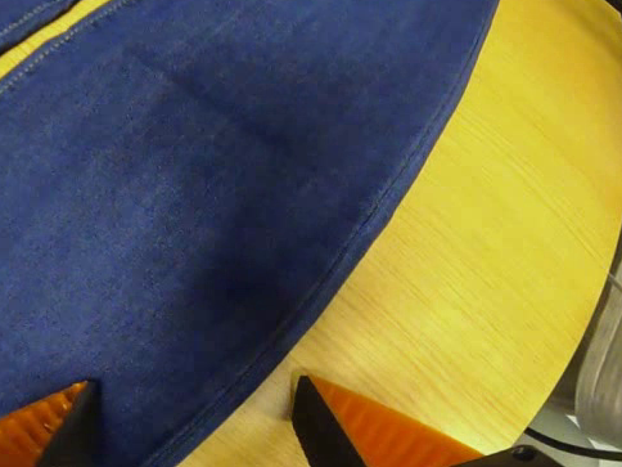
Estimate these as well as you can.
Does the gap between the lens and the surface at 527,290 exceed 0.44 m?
No.
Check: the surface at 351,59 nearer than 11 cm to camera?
No.
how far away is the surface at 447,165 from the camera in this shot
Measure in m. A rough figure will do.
0.19
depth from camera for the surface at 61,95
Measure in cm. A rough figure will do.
15
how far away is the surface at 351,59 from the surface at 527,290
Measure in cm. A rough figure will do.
15
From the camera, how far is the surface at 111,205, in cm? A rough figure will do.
14
